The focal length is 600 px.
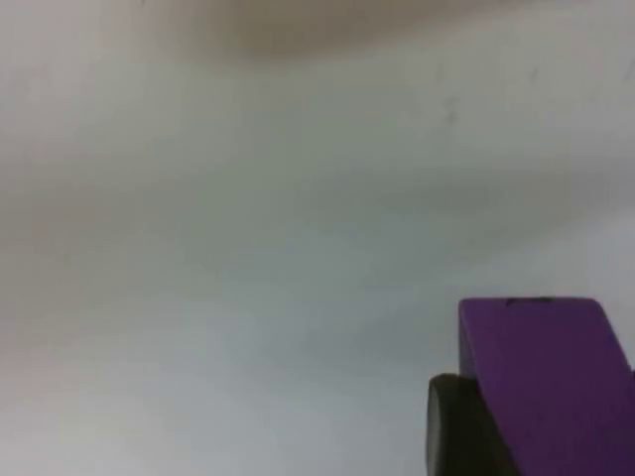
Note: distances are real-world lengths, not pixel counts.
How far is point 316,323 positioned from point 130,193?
0.392 ft

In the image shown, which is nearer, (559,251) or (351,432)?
(351,432)

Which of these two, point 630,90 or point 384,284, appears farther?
point 630,90

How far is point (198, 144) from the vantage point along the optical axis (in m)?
0.328

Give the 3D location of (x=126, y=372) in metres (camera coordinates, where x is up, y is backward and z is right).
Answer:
(-0.059, -0.305, -0.095)

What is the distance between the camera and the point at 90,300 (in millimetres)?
308

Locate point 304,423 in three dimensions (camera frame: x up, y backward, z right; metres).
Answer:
(-0.087, -0.314, -0.006)

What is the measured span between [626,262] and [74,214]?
1.012 ft

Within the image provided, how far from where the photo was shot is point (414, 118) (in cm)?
34.8

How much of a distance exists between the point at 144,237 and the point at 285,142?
3.63 inches

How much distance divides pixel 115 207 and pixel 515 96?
23.6cm

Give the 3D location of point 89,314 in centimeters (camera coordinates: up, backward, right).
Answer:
(-3.0, -30.6, -11.4)

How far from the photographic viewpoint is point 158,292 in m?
0.313

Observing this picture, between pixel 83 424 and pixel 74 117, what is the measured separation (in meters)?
0.158

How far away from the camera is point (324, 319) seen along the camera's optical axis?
32.4 cm

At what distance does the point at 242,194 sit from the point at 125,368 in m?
0.108

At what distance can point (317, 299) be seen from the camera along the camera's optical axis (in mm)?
325

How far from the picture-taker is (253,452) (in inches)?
12.11

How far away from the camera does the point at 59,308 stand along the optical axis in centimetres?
30.5

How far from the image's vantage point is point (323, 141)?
0.338 m
